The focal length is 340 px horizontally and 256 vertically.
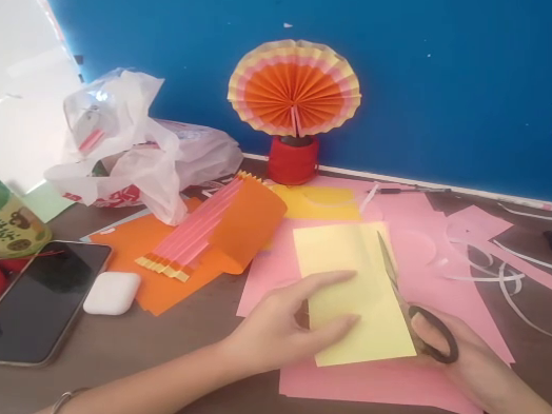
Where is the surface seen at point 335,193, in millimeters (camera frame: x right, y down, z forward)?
(85, -25, 486)

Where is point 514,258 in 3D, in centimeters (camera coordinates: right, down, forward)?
(29.9, 8.6, 42.0)

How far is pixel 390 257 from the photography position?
29.9cm

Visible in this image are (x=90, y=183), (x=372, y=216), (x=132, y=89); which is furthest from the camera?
(x=372, y=216)

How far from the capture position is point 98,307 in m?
0.322

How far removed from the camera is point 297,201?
1.531ft

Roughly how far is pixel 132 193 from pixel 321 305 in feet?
0.988

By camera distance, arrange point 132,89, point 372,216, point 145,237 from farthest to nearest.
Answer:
point 372,216 → point 145,237 → point 132,89

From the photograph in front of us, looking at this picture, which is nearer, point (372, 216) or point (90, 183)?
point (90, 183)

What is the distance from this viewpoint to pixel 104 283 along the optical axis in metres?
0.337

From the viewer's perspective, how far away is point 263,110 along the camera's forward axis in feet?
1.291

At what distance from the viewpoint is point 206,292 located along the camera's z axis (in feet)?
1.169

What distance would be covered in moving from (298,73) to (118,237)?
320mm

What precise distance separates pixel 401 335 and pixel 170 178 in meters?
0.293

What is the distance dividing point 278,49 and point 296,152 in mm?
167

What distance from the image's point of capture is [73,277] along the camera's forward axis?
45.7 cm

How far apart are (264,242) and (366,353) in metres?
0.184

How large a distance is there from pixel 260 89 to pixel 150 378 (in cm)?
36.2

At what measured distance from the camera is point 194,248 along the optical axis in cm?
38.3

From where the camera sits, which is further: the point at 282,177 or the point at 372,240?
the point at 282,177

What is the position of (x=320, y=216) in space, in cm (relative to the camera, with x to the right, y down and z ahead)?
(5.9, 1.6, 44.5)

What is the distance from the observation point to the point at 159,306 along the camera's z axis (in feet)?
1.117
